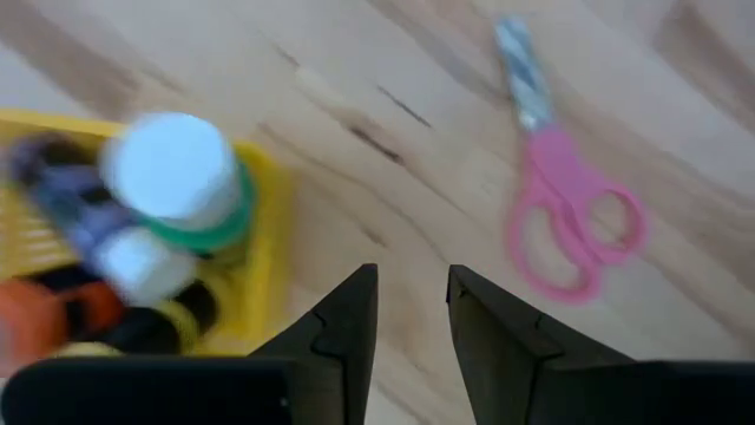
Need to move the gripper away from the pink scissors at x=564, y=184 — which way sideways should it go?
left
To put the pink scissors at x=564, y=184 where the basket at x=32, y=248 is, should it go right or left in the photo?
left
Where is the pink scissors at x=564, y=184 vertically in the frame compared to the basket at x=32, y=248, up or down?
up
